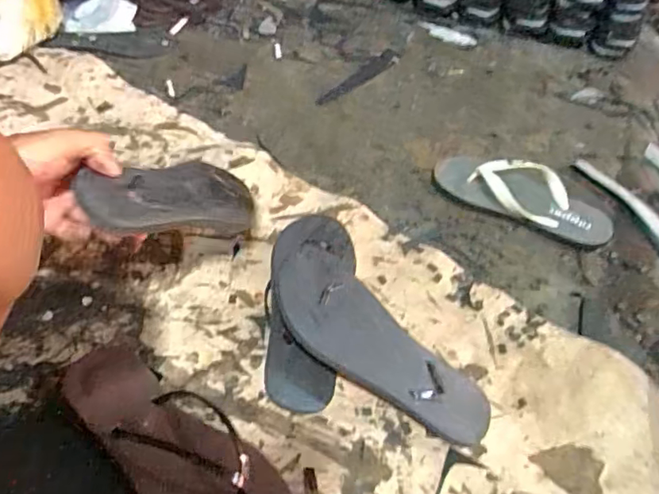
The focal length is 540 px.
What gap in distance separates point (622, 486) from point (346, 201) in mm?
452

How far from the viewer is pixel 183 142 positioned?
798 millimetres

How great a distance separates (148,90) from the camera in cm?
89.9

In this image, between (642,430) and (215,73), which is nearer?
(642,430)

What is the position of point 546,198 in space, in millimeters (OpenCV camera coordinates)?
(307, -69, 765)

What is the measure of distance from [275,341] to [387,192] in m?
0.315

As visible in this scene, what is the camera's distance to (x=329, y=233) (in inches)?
26.42

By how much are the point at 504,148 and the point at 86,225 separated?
0.659 metres

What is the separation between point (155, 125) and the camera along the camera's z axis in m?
0.826

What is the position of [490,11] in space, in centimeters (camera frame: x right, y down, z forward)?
(34.4, -50.4, 115.7)

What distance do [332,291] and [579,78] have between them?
2.602 feet

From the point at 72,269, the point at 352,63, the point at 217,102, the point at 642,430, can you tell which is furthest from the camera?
the point at 352,63

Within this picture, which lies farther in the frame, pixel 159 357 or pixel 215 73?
pixel 215 73

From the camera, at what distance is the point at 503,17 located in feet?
3.790

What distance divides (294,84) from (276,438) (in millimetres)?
631

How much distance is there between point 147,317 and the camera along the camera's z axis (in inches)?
23.55

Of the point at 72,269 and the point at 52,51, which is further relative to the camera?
the point at 52,51

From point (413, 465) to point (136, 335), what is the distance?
31.7 cm

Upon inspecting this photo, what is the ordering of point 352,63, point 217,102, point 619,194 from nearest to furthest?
point 619,194 < point 217,102 < point 352,63

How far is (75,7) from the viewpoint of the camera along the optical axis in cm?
104.0

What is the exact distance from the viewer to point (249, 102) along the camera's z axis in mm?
896

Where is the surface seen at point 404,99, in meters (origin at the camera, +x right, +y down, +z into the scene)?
(0.132, -0.259, 0.950)

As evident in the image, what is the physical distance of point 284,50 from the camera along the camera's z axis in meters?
1.046
